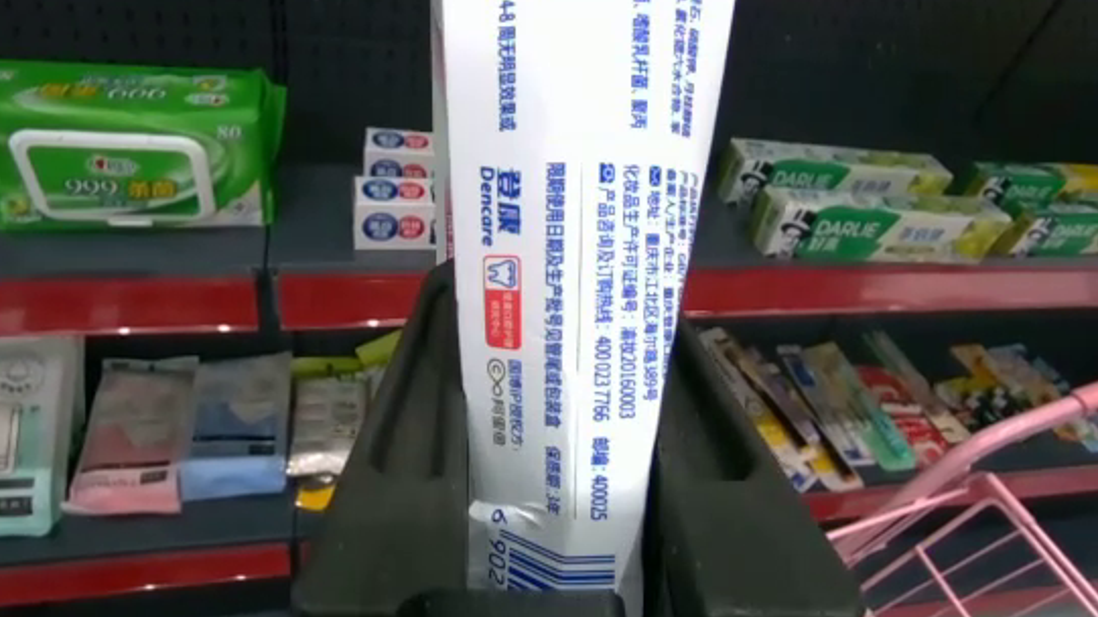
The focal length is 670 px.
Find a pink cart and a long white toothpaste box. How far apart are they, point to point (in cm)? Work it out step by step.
Pink cart: pixel (987, 593), depth ≈ 122.4 cm
Long white toothpaste box: pixel (392, 199), depth ≈ 49.8 cm
Offset across the image ≈ 117.4 cm
Depth offset = 122.4 - 49.8 = 72.6 cm
Total distance = √(offset across the image² + depth offset²) = √(117.4² + 72.6²) = 138.0 cm
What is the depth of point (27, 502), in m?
0.737
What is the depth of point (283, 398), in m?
0.868
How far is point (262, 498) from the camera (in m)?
0.811
